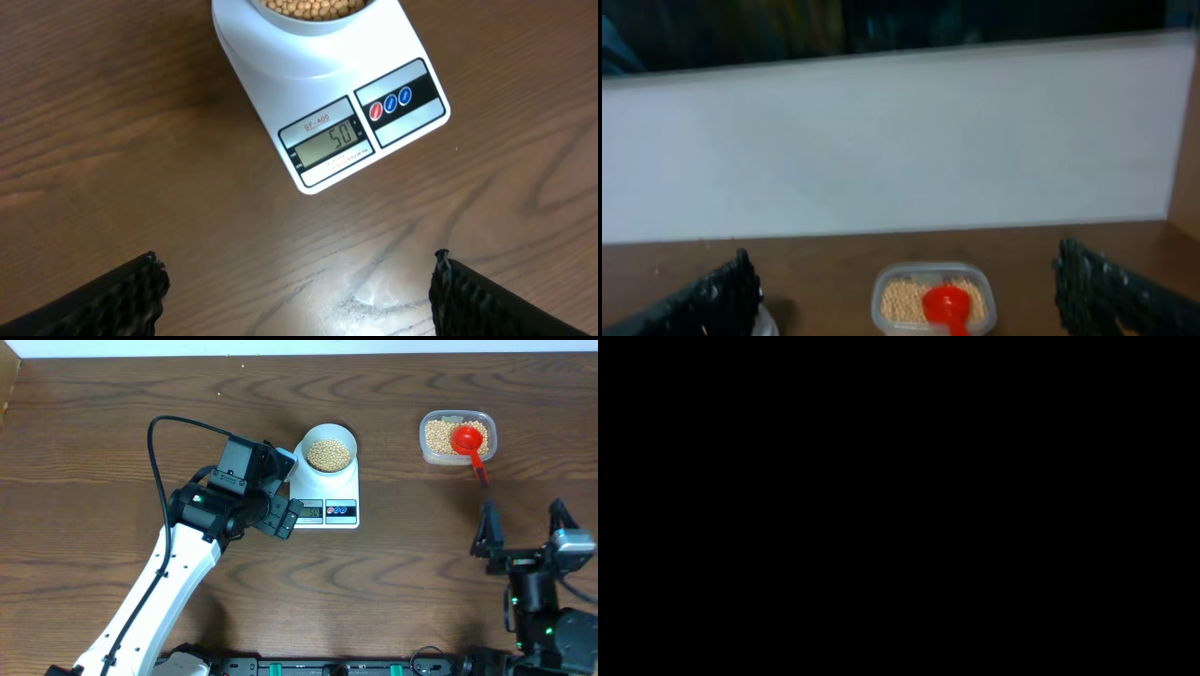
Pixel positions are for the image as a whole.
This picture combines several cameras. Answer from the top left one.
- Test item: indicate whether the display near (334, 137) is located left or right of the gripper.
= right
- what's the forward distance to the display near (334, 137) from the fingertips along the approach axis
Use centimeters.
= 17.1
